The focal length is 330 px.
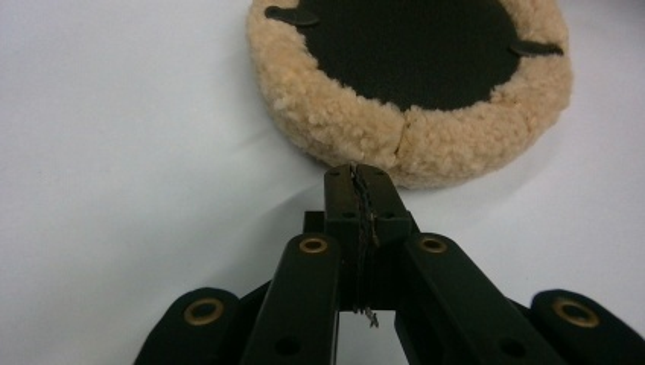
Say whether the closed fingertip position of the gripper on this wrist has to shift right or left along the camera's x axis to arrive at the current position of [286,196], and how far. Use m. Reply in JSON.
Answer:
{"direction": "left", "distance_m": 0.023}

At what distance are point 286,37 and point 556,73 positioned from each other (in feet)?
0.335

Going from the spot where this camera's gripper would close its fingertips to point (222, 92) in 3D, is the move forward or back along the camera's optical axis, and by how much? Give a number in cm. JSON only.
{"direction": "forward", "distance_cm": 3.3}

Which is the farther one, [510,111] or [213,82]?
[213,82]

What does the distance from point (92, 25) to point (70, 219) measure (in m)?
0.100

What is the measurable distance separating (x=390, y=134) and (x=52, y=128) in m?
0.134

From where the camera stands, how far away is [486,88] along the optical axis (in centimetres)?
12.0

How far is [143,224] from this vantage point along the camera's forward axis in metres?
0.118

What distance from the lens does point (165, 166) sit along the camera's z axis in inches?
5.04

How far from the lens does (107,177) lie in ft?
0.409

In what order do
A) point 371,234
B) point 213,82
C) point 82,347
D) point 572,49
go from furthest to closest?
point 572,49, point 213,82, point 82,347, point 371,234

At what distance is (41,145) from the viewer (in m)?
0.129

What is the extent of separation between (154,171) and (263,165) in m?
0.042

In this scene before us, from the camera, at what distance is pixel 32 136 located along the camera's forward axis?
0.428 ft

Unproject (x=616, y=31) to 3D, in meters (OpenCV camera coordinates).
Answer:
(0.158, -0.081, 0.176)

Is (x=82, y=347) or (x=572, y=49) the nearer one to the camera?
(x=82, y=347)

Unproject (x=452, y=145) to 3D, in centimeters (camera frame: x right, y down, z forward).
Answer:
(4.3, -1.2, 10.8)

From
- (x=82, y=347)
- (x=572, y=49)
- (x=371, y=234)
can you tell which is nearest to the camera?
(x=371, y=234)

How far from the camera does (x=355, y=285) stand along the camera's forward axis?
0.255 ft

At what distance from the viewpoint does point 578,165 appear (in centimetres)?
13.8

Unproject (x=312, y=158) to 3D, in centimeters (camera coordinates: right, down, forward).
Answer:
(-0.4, -1.0, 13.3)

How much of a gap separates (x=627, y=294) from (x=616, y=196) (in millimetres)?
39

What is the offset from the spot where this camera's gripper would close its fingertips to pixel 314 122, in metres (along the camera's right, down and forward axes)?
(-0.013, -0.022, -0.002)

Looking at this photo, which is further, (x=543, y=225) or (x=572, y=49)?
(x=572, y=49)

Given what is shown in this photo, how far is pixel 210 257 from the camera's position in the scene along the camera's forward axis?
0.374 feet

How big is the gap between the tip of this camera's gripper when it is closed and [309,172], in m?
0.024

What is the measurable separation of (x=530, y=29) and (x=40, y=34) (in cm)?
21.7
